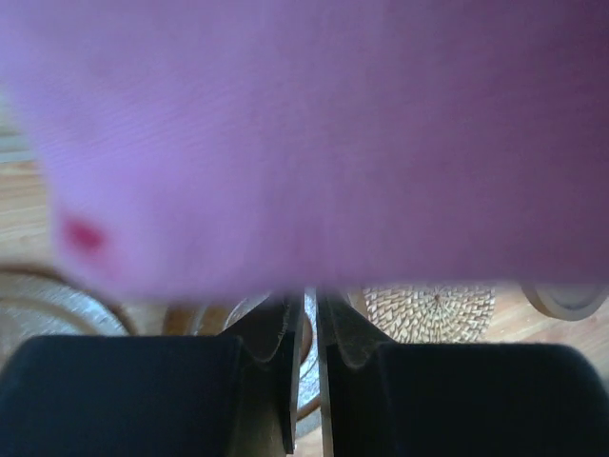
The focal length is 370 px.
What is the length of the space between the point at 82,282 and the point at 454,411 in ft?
0.568

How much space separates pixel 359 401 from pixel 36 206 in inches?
6.58

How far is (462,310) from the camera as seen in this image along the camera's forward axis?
24.7cm

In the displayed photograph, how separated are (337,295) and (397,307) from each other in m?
0.128

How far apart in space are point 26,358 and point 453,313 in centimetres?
24.8

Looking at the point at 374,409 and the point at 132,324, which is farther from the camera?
the point at 132,324

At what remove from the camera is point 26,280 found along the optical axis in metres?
0.147

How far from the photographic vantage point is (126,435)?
0.029 m

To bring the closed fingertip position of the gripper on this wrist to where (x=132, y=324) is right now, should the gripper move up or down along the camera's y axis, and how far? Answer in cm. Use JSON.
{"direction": "down", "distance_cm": 2.4}

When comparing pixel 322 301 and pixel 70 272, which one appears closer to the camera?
pixel 322 301

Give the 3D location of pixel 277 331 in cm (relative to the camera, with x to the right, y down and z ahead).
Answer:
(-0.7, 2.2, 8.3)

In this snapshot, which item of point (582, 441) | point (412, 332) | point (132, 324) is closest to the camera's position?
point (582, 441)

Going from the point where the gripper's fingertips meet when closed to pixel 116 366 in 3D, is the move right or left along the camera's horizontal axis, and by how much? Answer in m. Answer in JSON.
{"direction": "left", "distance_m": 0.016}

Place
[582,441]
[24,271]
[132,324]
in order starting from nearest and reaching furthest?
[582,441] → [24,271] → [132,324]

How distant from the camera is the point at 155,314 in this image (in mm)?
175

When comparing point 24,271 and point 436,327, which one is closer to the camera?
point 24,271

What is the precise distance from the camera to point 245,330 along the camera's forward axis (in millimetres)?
83

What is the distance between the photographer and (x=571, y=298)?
28.2 cm

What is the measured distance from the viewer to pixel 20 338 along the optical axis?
0.148 m

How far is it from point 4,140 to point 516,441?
19.1cm

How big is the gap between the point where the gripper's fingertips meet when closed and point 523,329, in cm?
21.2

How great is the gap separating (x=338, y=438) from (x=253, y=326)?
32 millimetres

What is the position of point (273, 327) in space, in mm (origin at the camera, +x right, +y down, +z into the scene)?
(-9, 22, 87)

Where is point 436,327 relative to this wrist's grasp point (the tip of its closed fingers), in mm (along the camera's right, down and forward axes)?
(83, 44, 93)

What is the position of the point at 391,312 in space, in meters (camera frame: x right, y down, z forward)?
(0.050, 0.049, 0.228)

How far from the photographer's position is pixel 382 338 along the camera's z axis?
0.263ft

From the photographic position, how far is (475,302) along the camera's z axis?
25.0cm
